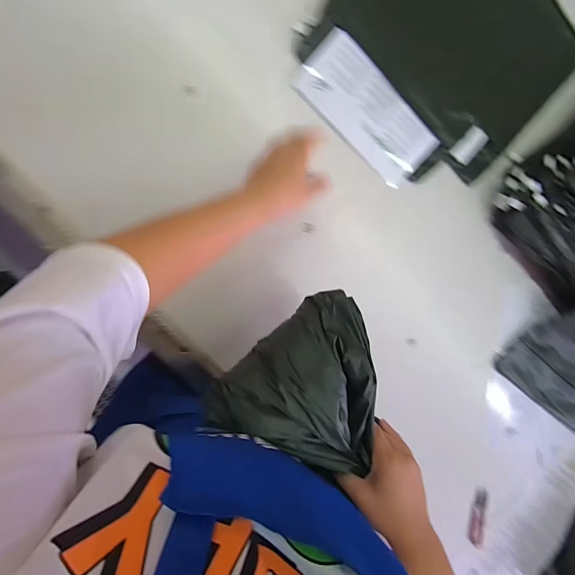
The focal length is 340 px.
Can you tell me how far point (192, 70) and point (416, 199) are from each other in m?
0.395

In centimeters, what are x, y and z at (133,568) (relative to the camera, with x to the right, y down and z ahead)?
(-7.6, 13.8, 16.4)

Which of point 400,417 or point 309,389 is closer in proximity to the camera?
point 309,389

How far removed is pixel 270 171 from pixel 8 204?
359 millimetres

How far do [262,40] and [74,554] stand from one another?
0.600 meters

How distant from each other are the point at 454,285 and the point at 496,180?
0.575 feet

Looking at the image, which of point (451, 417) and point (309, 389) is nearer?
point (309, 389)

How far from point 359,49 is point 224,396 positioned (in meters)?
0.498

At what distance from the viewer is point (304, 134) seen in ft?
1.270

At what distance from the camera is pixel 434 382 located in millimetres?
600

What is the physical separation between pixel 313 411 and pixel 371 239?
0.300 metres

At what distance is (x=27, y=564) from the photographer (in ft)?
0.442

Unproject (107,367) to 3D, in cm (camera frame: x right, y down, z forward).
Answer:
(-13.7, 6.1, 25.5)

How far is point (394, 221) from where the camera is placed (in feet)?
1.770

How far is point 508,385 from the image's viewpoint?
59.0 cm

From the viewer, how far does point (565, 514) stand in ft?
2.155

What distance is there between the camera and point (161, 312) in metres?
0.476

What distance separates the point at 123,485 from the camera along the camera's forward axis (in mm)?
197

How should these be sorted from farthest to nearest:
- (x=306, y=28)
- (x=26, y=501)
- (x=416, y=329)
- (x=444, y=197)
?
(x=416, y=329) > (x=444, y=197) > (x=306, y=28) > (x=26, y=501)

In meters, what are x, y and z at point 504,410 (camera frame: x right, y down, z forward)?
(0.387, 0.219, 0.596)

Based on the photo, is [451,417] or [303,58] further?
[451,417]

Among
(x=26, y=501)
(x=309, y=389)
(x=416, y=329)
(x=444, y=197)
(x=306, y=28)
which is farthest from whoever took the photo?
(x=416, y=329)

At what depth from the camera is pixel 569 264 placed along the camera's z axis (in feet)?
1.717
